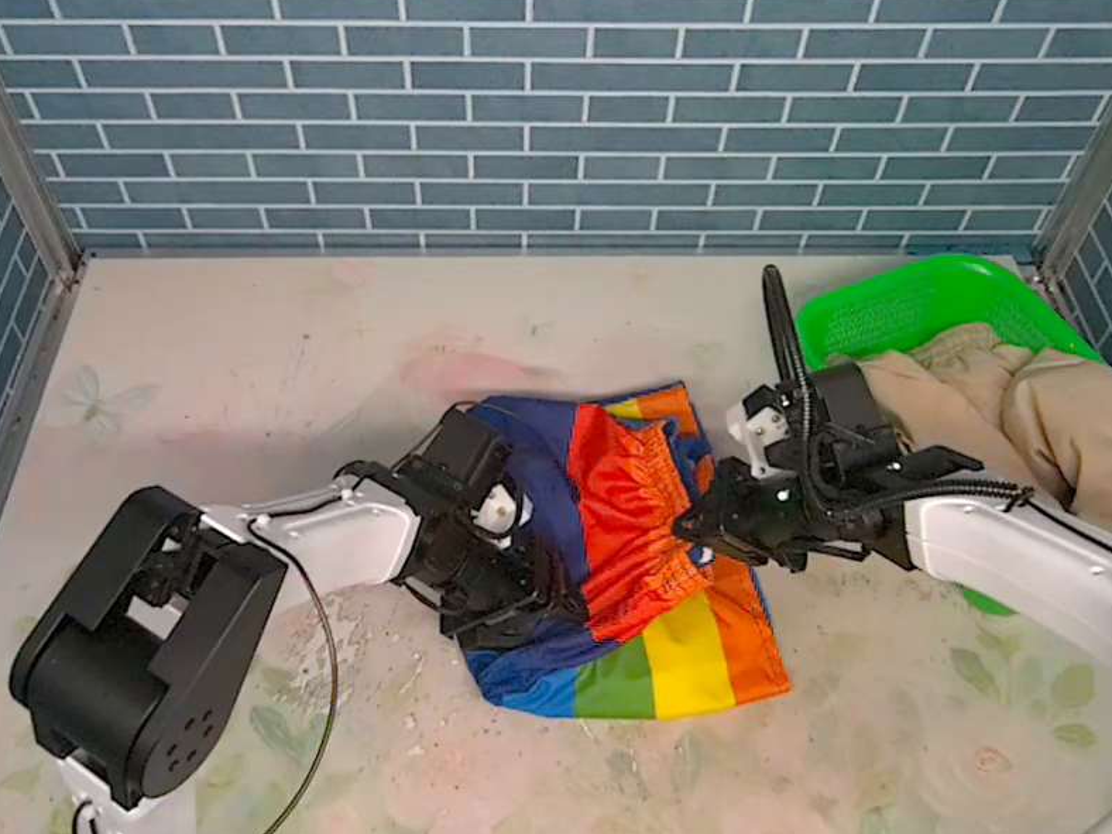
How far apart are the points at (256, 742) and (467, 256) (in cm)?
62.4
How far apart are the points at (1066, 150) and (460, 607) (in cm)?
86.9
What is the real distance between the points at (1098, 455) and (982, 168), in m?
0.410
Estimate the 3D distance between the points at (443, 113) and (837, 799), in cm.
76.1
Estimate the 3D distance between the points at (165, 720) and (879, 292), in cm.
86.9
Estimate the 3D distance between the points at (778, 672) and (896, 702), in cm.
10.5
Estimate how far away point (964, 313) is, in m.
1.116
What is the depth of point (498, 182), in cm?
120.2
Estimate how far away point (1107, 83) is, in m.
1.103
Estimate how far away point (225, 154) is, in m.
1.178
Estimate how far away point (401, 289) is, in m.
1.223
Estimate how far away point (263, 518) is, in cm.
56.2
